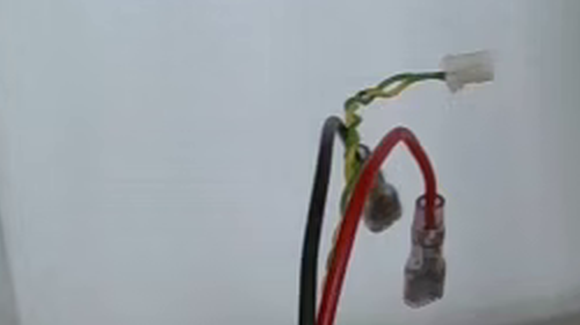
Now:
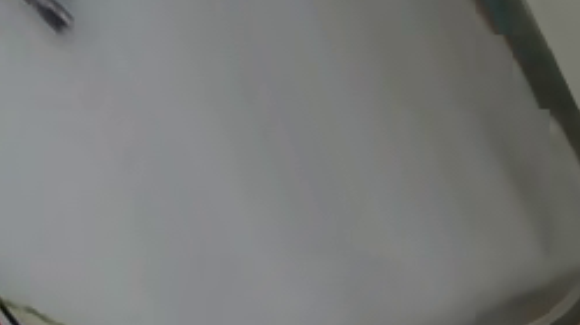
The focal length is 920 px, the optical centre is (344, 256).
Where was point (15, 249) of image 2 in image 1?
[181, 114]
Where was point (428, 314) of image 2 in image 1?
[530, 295]
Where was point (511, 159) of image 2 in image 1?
out of view
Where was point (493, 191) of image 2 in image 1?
out of view
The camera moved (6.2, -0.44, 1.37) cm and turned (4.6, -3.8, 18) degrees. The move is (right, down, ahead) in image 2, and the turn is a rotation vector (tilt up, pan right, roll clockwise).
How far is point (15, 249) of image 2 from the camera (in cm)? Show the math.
Same point in image 1: (181, 114)
Lens distortion: small
Corrected for the turn = (181, 114) rotated by (-4.6, 3.8, -18) degrees = (220, 235)
Shift in x = 220 - 15 = 205 px
Pixels from centre = 220 - 344 = -124 px
Depth = (focal length * move right - pixels from centre * move ahead) / shift = (920 * 6.2 - (-124) * 1.37) / 205 = (5704 - (-169.88)) / 205 = 5873.88 / 205 = 28.7 cm
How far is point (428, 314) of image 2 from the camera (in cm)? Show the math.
Same point in image 1: (530, 295)
Lens distortion: small
Corrected for the turn = (530, 295) rotated by (-4.6, 3.8, -18) degrees = (609, 299)
Shift in x = 609 - 428 = 181 px
Pixels from centre = 609 - 344 = 265 px
Depth = (focal length * move right - pixels from centre * move ahead) / shift = (920 * 6.2 - 265 * 1.37) / 181 = (5704 - 363.05) / 181 = 5340.95 / 181 = 29.5 cm
